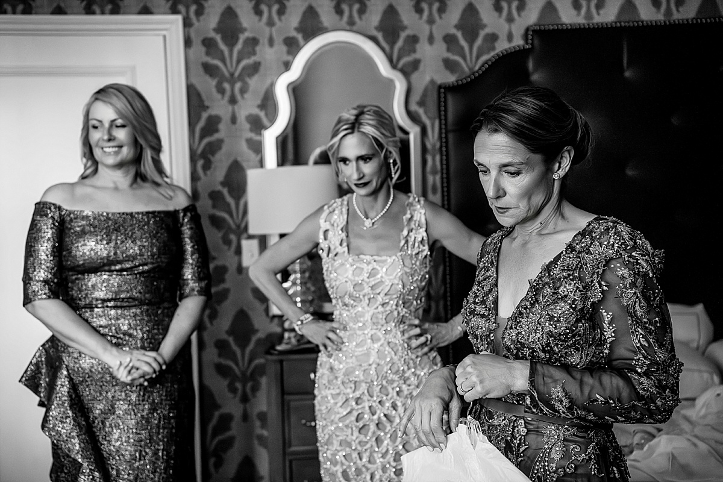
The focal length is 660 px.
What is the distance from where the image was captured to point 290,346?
306 cm

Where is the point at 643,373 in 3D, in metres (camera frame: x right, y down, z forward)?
(0.54, 0.25, 1.26)

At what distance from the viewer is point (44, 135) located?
3.39 metres

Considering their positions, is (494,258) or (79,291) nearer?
(494,258)

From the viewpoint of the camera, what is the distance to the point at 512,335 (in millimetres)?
1401

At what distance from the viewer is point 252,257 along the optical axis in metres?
3.44

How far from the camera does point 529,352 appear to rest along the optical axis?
138 centimetres

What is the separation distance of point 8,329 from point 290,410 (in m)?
1.57

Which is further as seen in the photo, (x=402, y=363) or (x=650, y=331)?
(x=402, y=363)

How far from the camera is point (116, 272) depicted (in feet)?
7.53

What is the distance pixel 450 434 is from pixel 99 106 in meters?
1.69

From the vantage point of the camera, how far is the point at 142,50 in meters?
3.41

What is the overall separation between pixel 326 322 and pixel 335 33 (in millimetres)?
1633

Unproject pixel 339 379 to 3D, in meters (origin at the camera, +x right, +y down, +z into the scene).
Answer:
(-0.08, 0.50, 2.38)

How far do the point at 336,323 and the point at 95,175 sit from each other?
3.44 feet

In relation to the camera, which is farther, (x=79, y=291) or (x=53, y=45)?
(x=53, y=45)

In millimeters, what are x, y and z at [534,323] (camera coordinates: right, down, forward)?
(360, 172, 1373)

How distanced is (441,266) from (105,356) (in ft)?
5.95

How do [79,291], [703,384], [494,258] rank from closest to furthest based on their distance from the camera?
1. [494,258]
2. [79,291]
3. [703,384]

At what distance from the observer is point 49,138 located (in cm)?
339

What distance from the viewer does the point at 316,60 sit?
3422mm

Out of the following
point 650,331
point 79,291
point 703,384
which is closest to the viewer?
point 650,331

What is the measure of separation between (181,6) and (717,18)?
2.65m
